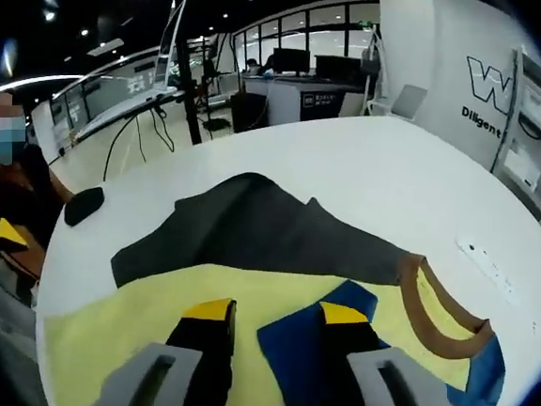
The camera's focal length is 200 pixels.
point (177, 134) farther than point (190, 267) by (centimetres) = 271.0
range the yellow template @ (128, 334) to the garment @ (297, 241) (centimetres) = 18.4
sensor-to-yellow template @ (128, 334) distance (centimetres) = 10.8
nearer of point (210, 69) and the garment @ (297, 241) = garment @ (297, 241)
